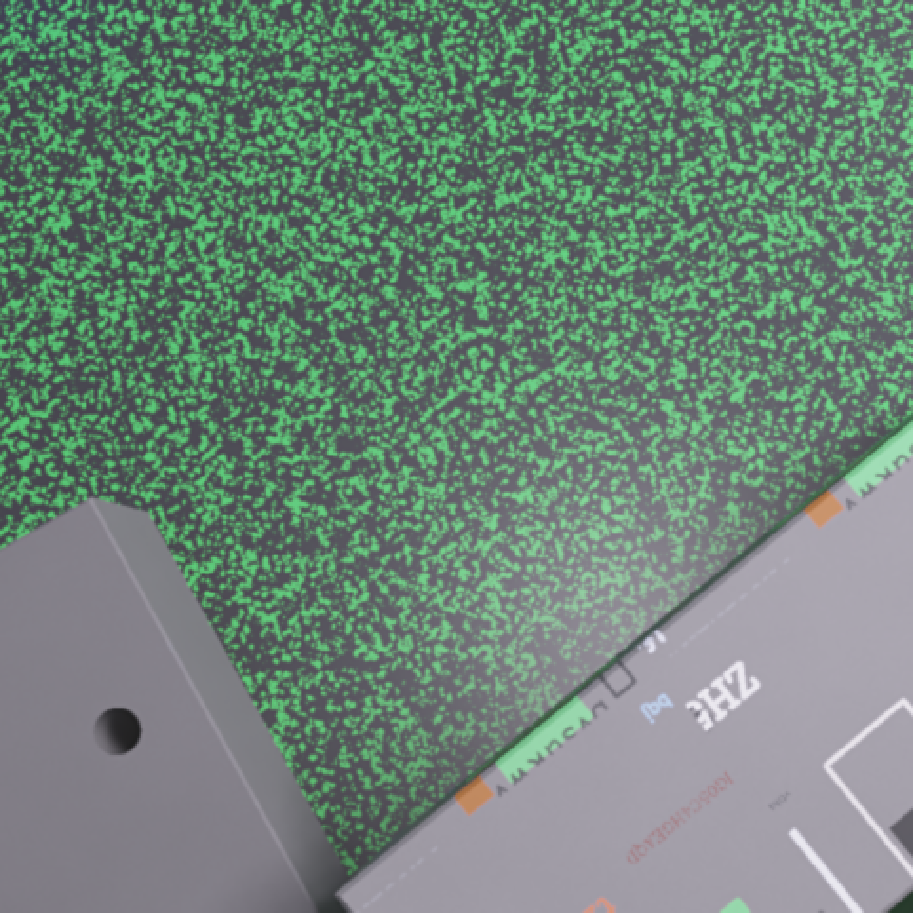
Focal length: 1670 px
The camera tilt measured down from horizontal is 82°.
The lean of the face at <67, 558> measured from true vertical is 90°.
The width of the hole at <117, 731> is 0.8 cm.
